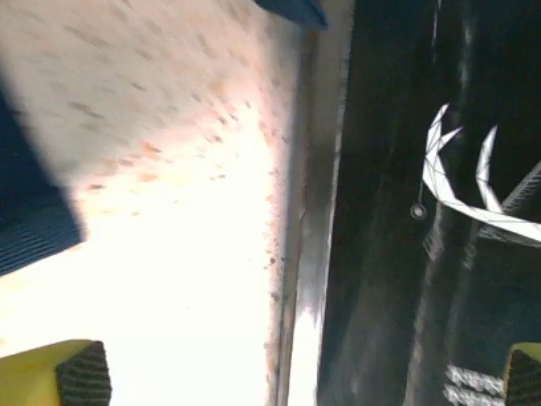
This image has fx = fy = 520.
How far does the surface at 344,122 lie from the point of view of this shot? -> 5.8 inches.
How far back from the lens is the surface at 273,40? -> 5.5 inches.
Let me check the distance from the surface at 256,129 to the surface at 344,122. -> 1.0 inches.
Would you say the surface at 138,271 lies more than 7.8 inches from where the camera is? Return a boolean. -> False
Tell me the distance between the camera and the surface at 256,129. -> 5.7 inches.
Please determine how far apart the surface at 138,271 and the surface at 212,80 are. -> 2.2 inches.
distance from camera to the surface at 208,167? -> 5.6 inches.
